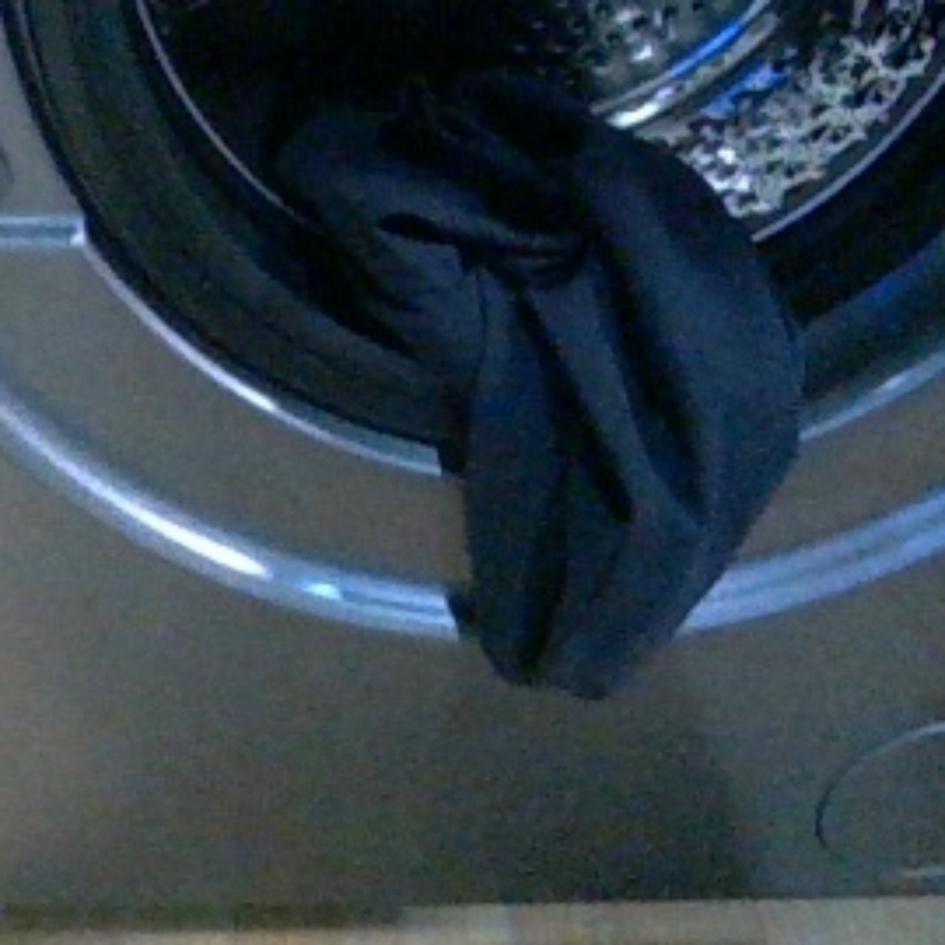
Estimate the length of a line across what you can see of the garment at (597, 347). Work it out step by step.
Physical size ≈ 12.8 cm
Edges: (451, 408), (768, 276)
Size in the image = √((768 − 451)² + (408 − 276)²) = 343 px
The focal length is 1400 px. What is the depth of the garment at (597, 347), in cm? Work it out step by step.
Depth = focal length × physical size / size in the image = 1400 × 12.8 / 343 = 52.2 cm
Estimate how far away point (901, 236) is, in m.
0.522
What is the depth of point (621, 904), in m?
0.677
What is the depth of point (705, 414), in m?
0.500
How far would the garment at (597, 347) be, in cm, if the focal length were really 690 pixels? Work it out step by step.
Depth = focal length × physical size / size in the image = 690 × 12.8 / 343 = 25.7 cm
